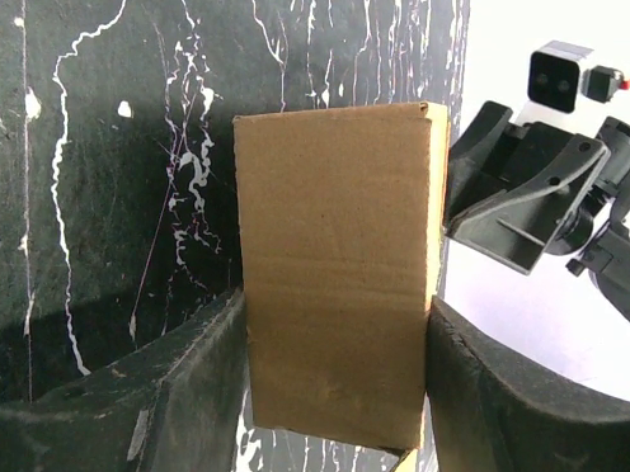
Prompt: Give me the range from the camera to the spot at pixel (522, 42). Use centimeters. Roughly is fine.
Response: 65

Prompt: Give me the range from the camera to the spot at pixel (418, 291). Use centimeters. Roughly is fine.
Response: 12

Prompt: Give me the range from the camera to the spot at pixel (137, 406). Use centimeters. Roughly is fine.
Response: 7

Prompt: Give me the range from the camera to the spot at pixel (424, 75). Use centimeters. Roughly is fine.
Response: 44

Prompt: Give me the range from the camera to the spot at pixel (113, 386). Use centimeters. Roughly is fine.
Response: 8

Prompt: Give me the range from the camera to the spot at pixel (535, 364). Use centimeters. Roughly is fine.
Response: 9

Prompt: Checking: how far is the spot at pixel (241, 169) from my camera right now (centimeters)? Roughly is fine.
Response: 13

